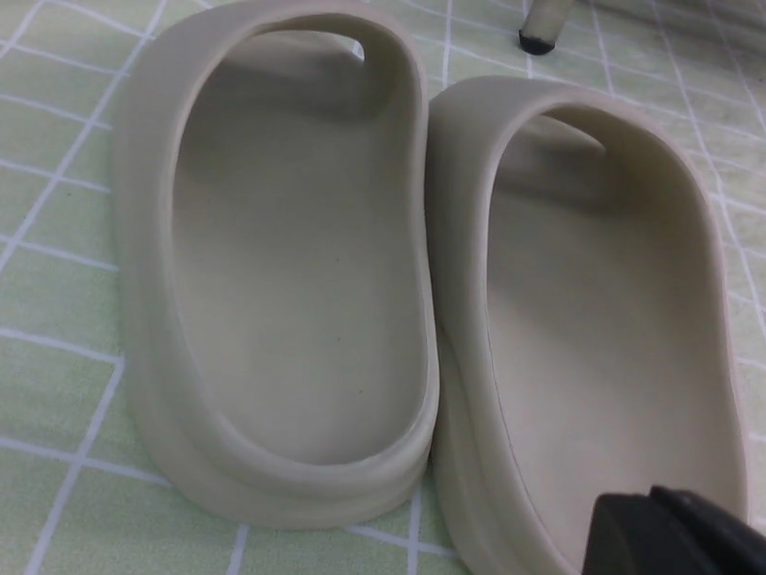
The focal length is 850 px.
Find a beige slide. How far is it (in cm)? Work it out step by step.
Location: (594, 311)
Edge pixels: (440, 361), (728, 352)
Size in the image = sqrt((728 - 440)^2 + (361 - 352)^2) = 288 px
Real size ≈ 9.3 cm
Distance from the camera = focal length * real size / size in the image = 850 * 9.3 / 288 = 27.4 cm
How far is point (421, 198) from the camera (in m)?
0.275
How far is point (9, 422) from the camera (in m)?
0.234
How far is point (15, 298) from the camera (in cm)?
26.5
